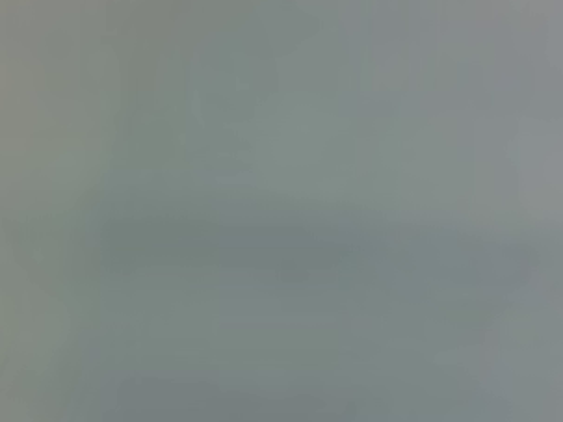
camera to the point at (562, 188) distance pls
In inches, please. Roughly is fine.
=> 16 in
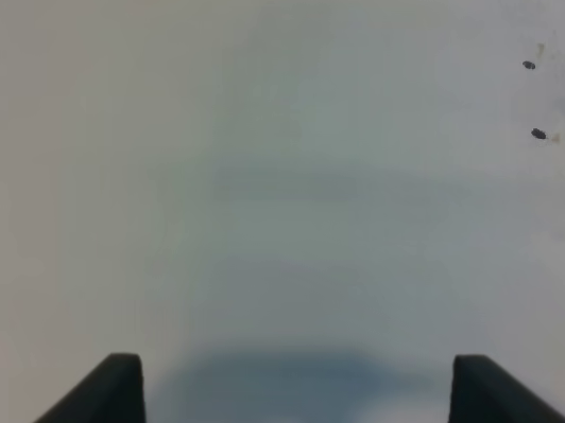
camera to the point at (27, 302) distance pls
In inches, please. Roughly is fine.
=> 13 in
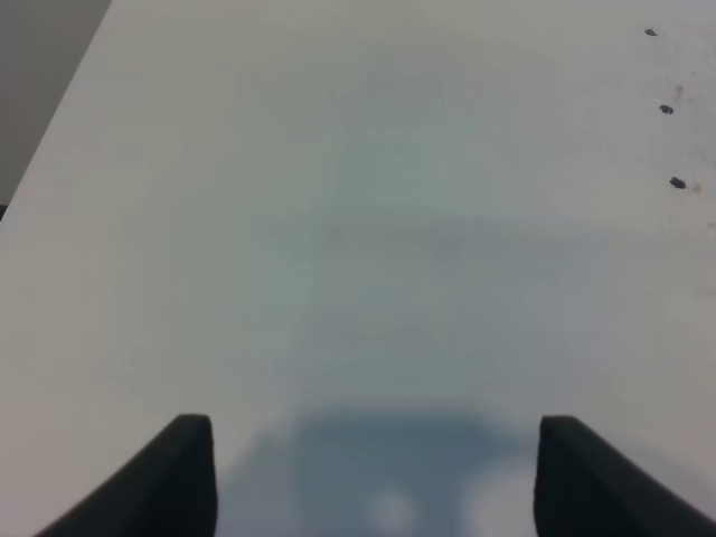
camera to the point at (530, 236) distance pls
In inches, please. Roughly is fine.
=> 15 in
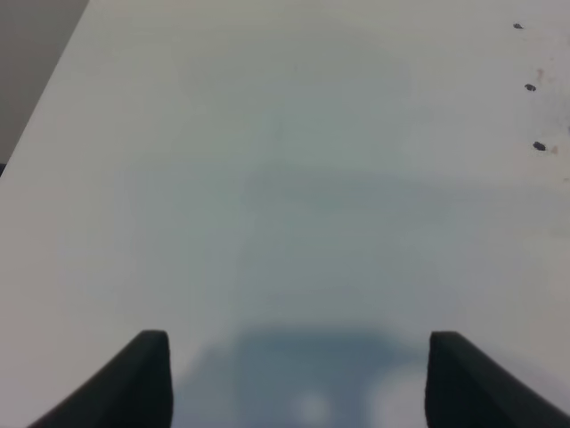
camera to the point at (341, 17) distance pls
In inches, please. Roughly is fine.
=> 20 in
